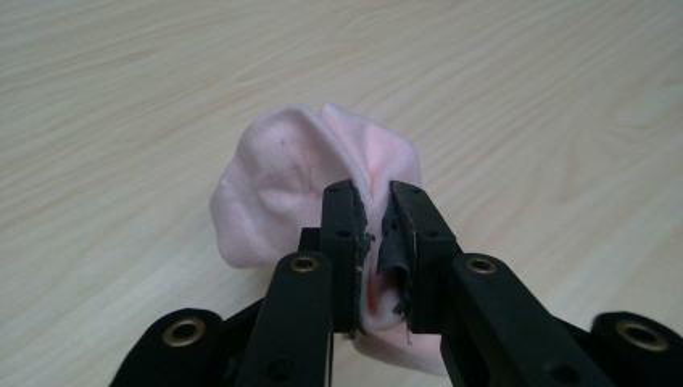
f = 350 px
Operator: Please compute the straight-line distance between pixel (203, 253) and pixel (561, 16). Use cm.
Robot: 34.3
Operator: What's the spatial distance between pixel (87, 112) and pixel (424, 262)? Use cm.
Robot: 23.3
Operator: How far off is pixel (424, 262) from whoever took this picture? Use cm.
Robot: 7.6
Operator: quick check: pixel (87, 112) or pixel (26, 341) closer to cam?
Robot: pixel (26, 341)
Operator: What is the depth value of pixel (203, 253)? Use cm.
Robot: 18.2
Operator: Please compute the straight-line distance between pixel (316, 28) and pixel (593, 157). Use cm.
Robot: 21.8
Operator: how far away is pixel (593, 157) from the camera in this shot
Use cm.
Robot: 23.4
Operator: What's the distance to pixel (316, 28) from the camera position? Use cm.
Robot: 26.7
